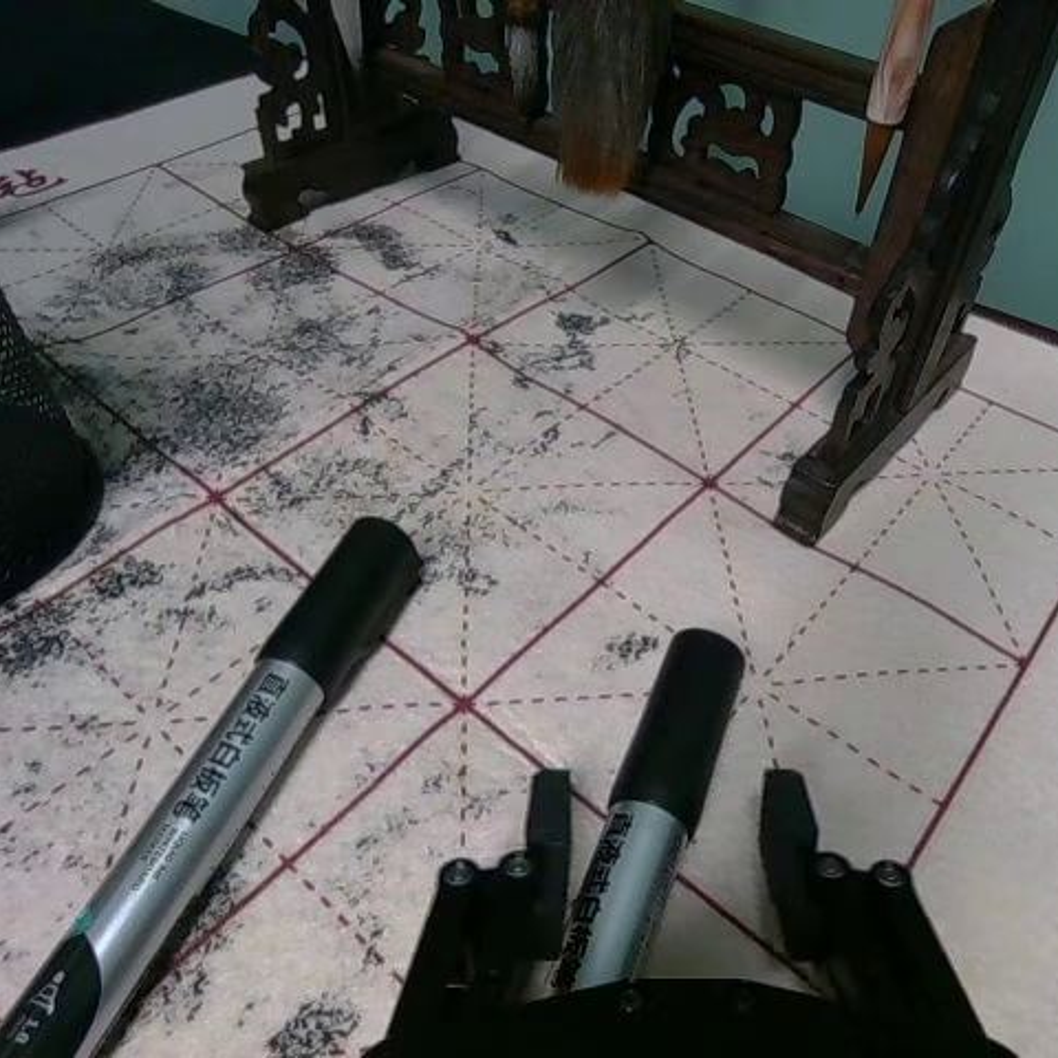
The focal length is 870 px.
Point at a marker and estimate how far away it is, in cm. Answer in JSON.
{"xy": [135, 920], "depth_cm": 15.2}
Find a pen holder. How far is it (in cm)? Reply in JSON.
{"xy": [12, 474], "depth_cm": 20.4}
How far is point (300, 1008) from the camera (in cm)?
15.7
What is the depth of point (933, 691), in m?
0.21
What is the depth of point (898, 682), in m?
0.21
